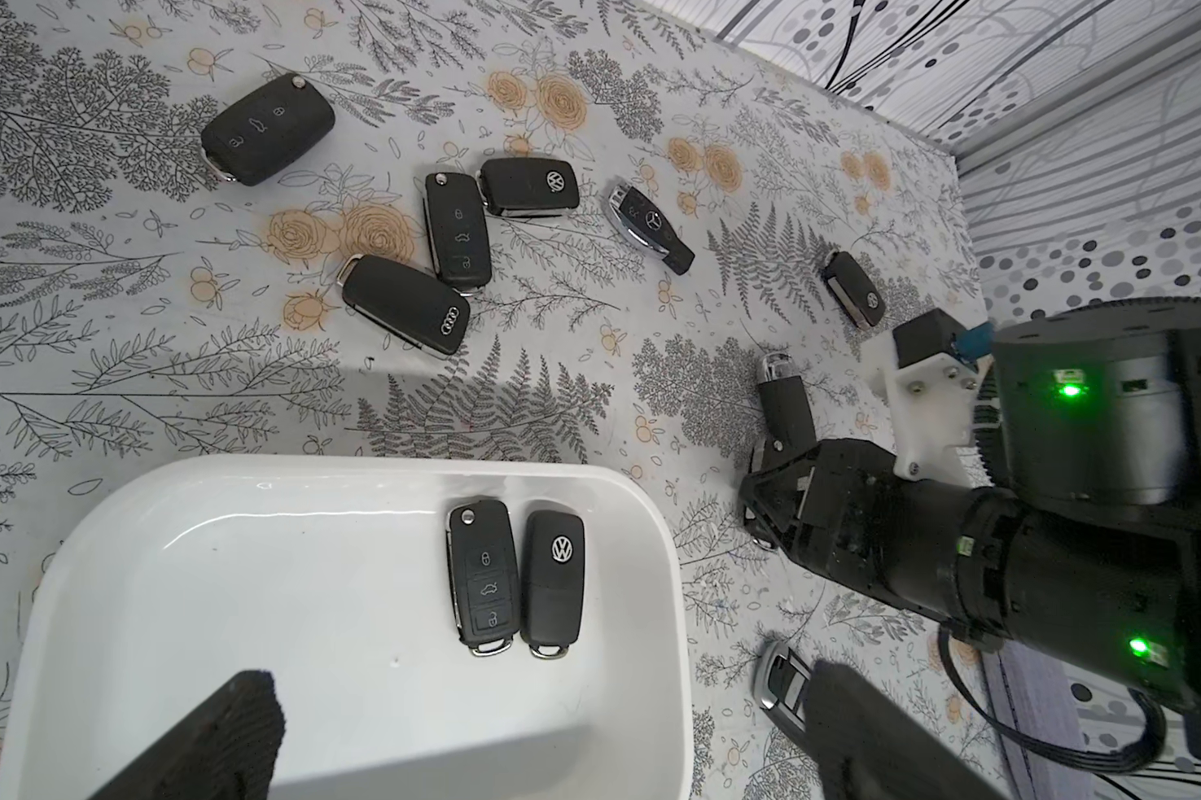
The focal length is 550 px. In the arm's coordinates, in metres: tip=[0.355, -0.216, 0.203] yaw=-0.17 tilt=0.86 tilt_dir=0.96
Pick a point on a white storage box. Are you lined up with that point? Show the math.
White storage box: pixel (95, 563)
Spot straight below the gripper: (356, 603)
Offset right in the picture ≈ -0.094 m
Offset up in the picture ≈ 0.018 m
Picture right, in the arm's axes = (cos(yaw), sin(yaw)) = (cos(-0.17), sin(-0.17)) = (0.986, -0.169)
Picture up, in the arm's axes = (-sin(yaw), cos(yaw)) = (0.169, 0.986)
Move = offset right · picture right + offset up · picture up = -0.094 · (0.986, -0.169) + 0.018 · (0.169, 0.986) = (-0.090, 0.034) m
Goal = tip + move = (0.355, -0.216) + (-0.090, 0.034) = (0.265, -0.182) m
Length of the move = √((-0.090)² + 0.034²) = 0.096 m
Lined up (within 0.02 m)? 0.096 ≥ 0.02, so no
